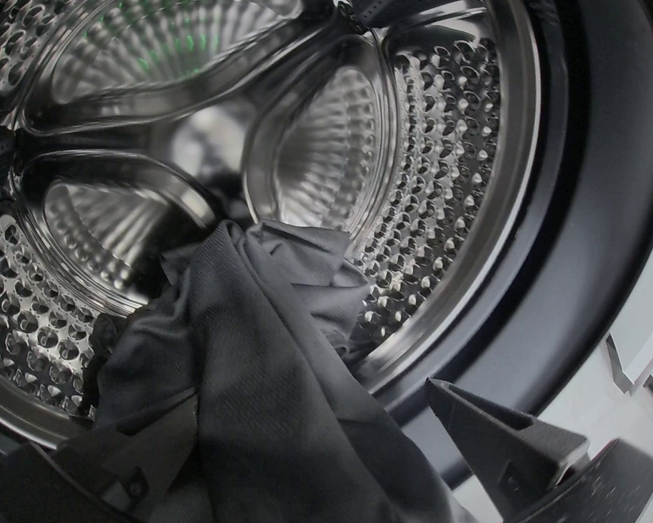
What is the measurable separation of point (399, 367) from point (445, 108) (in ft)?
0.878

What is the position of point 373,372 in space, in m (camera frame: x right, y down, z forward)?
(0.032, 0.073, 0.130)

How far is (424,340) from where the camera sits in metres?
0.124

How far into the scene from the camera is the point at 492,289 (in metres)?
0.102

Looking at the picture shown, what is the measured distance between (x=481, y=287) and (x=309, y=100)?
0.801 feet

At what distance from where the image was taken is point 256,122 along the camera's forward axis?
0.187m

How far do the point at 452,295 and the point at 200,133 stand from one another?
9.69 inches

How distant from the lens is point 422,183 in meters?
0.257

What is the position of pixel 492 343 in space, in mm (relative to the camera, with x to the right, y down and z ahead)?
(92, 44, 95)

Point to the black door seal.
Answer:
[616, 206]

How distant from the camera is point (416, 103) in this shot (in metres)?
0.225

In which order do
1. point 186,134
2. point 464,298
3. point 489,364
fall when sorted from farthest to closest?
point 186,134 → point 464,298 → point 489,364

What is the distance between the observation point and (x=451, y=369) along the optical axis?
0.349 feet

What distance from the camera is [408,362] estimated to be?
123 millimetres

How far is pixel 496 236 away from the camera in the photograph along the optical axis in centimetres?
10.3

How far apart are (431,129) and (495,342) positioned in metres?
0.244

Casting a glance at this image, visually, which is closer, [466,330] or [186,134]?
[466,330]

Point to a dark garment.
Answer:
(255,330)

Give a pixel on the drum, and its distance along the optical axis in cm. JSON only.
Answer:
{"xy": [418, 166], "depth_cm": 25.8}

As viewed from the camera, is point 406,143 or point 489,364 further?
point 406,143
